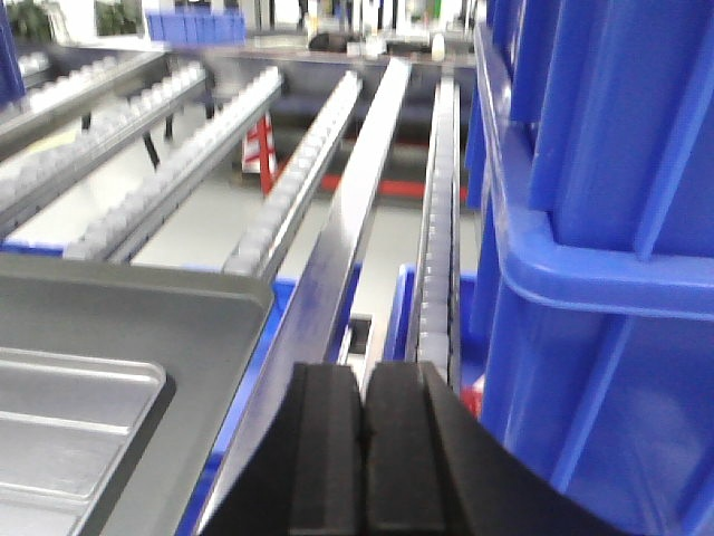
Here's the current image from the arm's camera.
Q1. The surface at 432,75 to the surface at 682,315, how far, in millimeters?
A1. Approximately 917 millimeters

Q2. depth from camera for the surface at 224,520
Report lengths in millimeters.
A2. Approximately 66 millimeters

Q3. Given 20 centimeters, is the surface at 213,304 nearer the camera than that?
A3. No

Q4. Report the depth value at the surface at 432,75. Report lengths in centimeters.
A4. Approximately 102.9 centimeters

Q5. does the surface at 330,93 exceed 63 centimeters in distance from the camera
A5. Yes

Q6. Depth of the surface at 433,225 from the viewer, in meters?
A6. Approximately 0.578 meters

